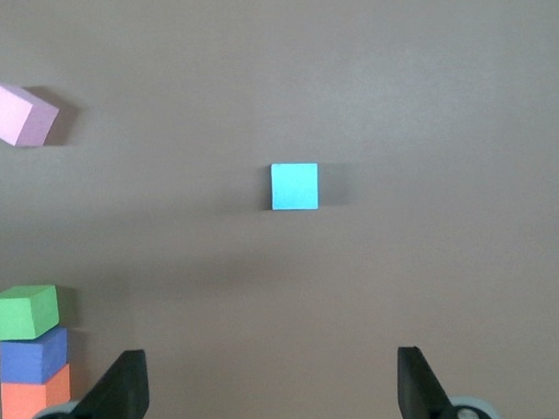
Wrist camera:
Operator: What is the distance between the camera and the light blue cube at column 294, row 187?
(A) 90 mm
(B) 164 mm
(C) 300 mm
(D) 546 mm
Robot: D
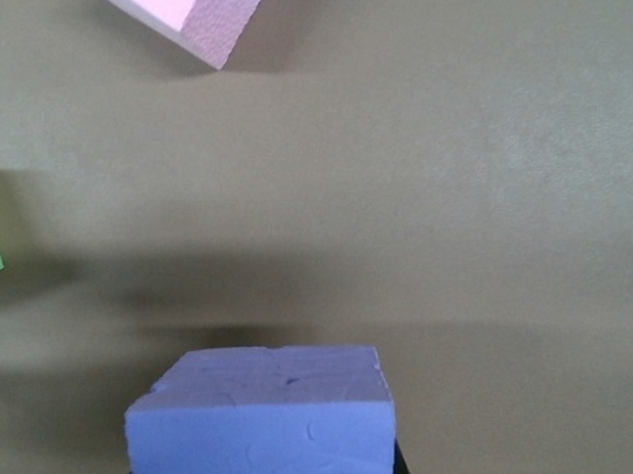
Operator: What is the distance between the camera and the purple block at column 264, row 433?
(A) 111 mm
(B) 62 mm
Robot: A
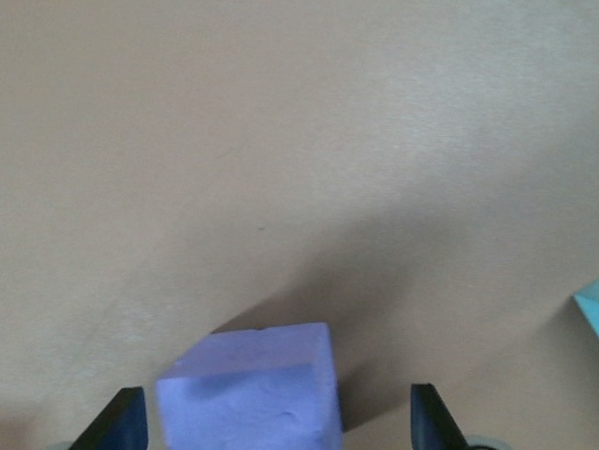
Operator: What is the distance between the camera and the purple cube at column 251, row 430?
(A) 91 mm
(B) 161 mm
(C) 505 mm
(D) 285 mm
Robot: B
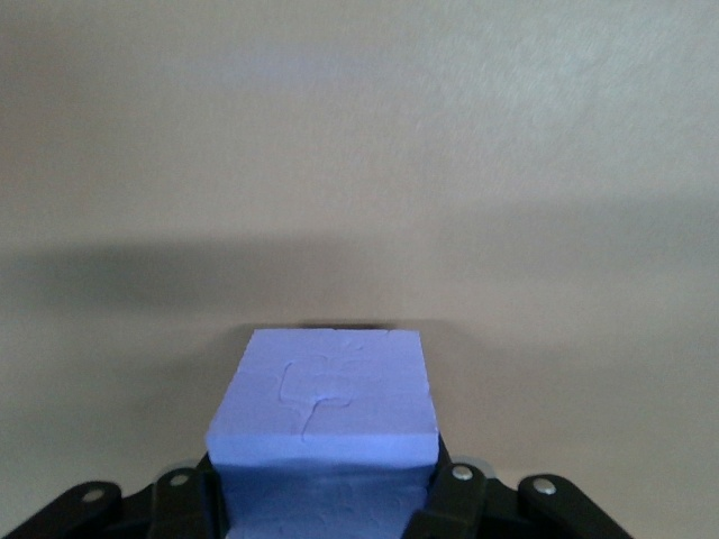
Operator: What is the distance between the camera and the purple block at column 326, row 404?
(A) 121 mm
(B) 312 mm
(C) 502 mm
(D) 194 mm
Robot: A
